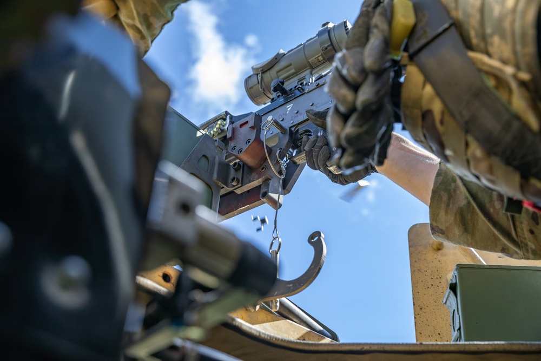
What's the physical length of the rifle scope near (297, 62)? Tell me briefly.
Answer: About 0.23 metres.
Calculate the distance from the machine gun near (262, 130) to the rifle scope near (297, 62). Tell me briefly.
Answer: Around 0.20 metres, point to point.
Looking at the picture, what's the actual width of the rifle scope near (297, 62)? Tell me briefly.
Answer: Looks like 0.07 metres.
